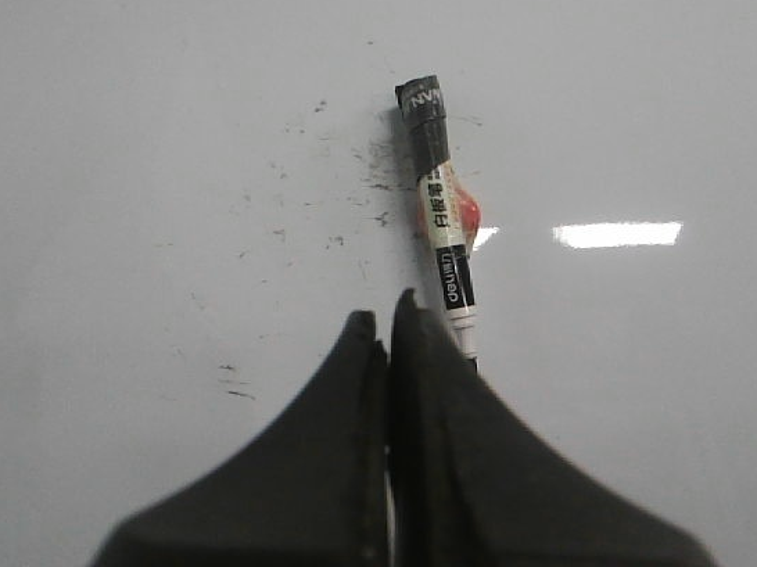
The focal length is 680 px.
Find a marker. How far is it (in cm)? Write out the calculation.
Location: (448, 210)
Endpoints: (412, 81), (475, 308)
Span in the image = √((475 − 412)² + (308 − 81)²) = 236 px
Actual span ≈ 11.1 cm
Depth = focal length × actual span / span in the image = 680 × 11.1 / 236 = 32.0 cm
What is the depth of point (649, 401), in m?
0.329
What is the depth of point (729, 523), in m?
0.321
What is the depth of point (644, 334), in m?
0.333
